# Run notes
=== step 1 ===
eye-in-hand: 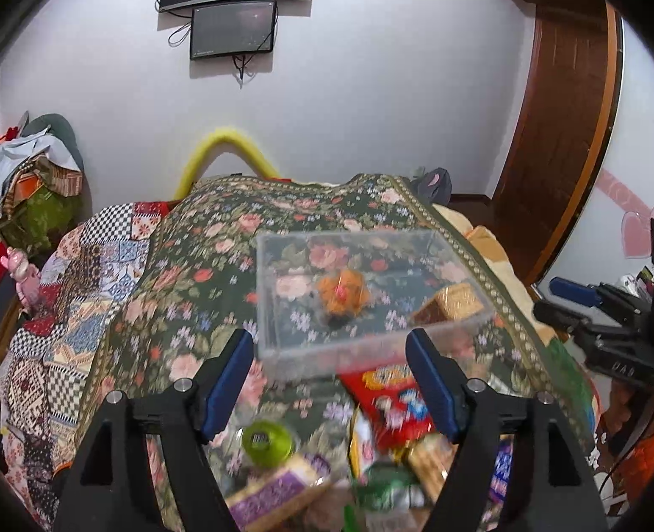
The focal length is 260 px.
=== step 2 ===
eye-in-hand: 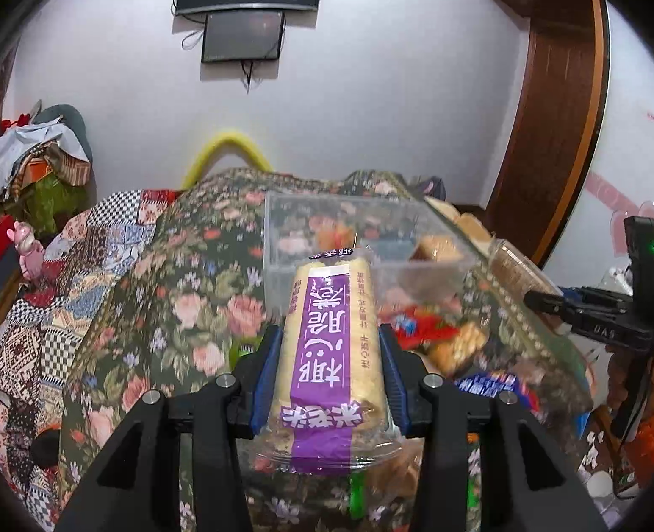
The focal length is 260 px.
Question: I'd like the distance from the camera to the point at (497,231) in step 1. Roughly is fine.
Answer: In camera coordinates, the point at (497,231) in step 1 has a depth of 6ft.

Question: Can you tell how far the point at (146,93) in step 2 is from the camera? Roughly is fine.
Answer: The estimated depth of the point at (146,93) in step 2 from the camera is 3ft.

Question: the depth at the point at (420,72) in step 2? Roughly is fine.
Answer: The distance between the lens and the point at (420,72) in step 2 is 4ft.

